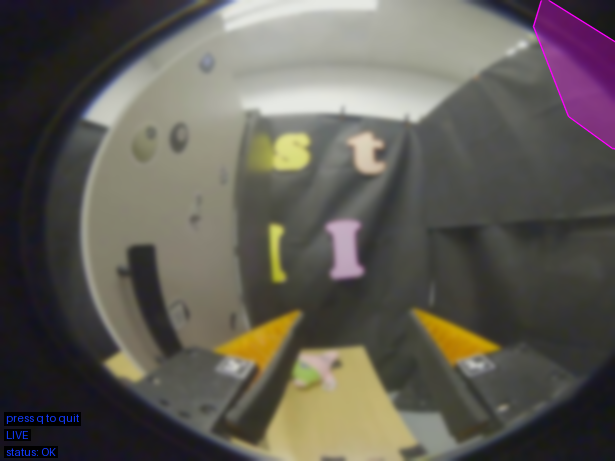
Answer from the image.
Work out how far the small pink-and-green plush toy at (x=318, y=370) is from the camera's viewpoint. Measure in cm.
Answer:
53.7
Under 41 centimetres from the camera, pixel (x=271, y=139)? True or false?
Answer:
False
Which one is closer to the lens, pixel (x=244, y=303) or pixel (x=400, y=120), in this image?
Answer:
pixel (x=244, y=303)
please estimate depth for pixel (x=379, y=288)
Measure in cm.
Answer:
89.9
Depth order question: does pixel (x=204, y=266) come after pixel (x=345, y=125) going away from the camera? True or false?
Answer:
False
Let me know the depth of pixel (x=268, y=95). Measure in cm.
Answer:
106.5
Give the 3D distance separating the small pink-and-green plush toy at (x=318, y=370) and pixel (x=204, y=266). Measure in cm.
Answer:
53.6
